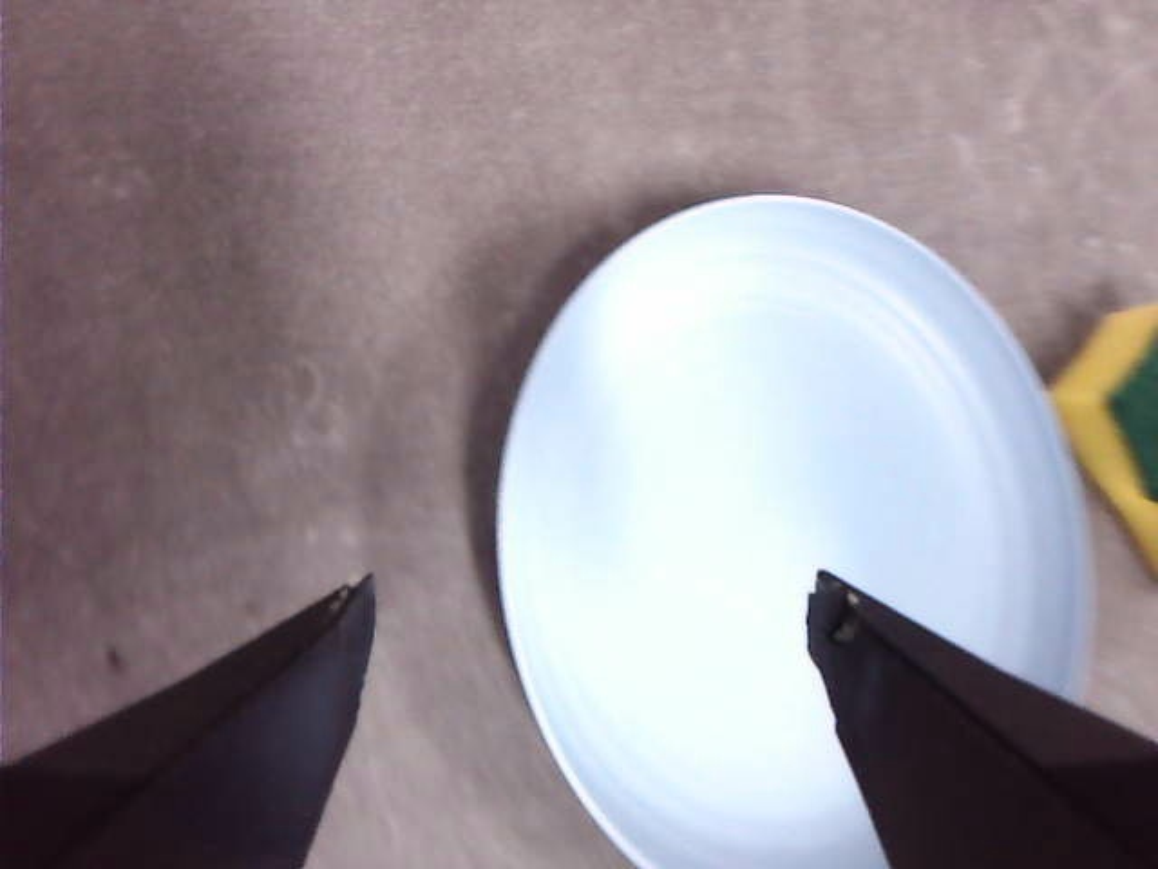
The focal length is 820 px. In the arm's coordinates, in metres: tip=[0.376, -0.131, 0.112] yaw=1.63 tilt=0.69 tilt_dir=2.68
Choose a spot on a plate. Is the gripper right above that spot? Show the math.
Plate: at (797, 525)
Spot straight below the gripper: (450, 631)
Offset right in the image ≈ 0.109 m
Offset up in the image ≈ 0.031 m
Image right, in the arm's axes = (cos(yaw), sin(yaw)) = (cos(1.63), sin(1.63)) = (-0.059, 0.998)
Image up, in the arm's axes = (-sin(yaw), cos(yaw)) = (-0.998, -0.059)
Move = offset right × image right + offset up × image up = 0.109 × (-0.059, 0.998) + 0.031 × (-0.998, -0.059) = (-0.037, 0.107) m
Target = tip + move = (0.376, -0.131) + (-0.037, 0.107) = (0.339, -0.024) m
Length of the move = √((-0.037)² + 0.107²) = 0.113 m
Lined up (within 0.02 m)? 0.113 ≥ 0.02, so no
